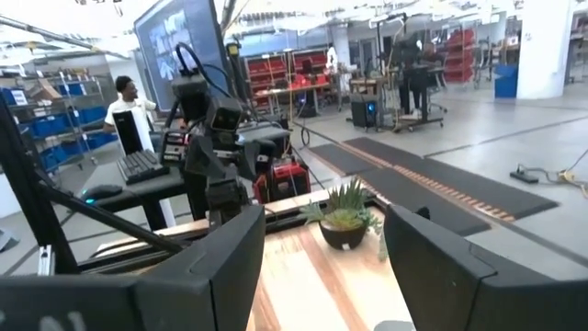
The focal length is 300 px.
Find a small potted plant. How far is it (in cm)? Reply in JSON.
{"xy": [345, 220], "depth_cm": 60.4}
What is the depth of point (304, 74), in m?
5.334
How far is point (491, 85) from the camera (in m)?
5.671
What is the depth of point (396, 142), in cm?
431.7
